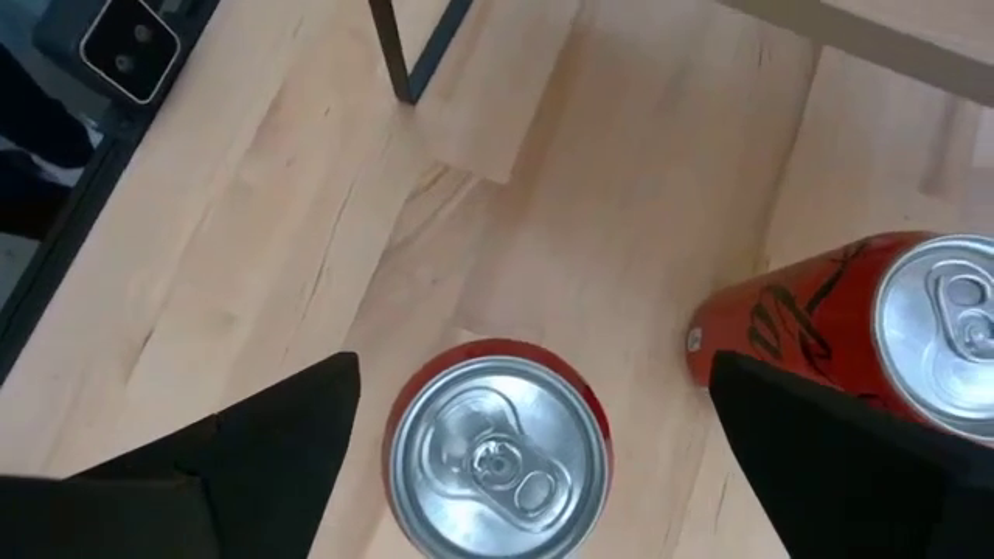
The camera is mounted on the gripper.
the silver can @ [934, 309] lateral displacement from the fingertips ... 10.8 cm right.
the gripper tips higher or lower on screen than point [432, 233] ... Lower.
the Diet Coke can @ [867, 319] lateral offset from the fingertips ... 9.1 cm right.
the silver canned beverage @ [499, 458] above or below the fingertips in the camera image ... Below.
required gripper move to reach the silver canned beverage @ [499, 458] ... 0.9 cm left, 3.0 cm down, 0.6 cm forward.
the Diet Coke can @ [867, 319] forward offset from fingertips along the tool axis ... 2.6 cm.
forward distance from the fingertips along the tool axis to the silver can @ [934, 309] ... 2.6 cm.
